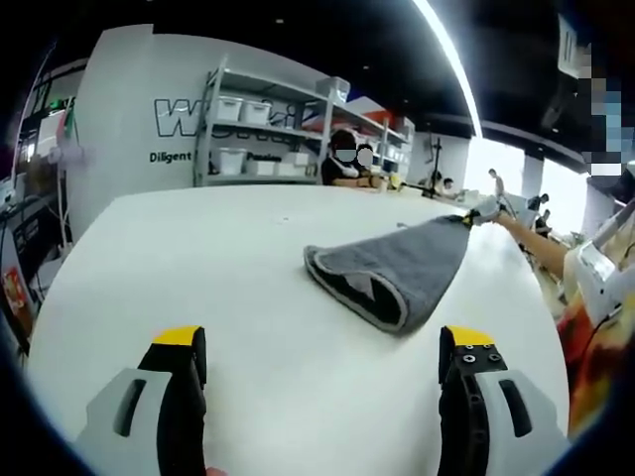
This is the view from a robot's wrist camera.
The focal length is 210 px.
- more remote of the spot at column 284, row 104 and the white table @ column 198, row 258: the spot at column 284, row 104
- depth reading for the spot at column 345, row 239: 40.0 cm
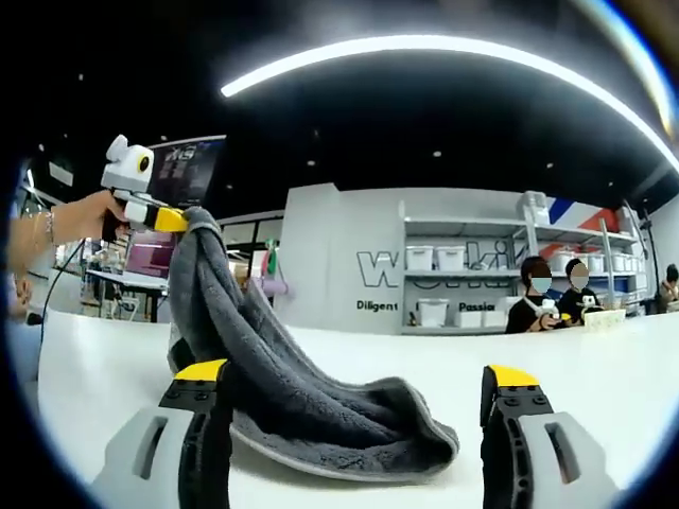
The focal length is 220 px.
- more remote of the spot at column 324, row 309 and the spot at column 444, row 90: the spot at column 324, row 309
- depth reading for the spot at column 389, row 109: 196.3 cm
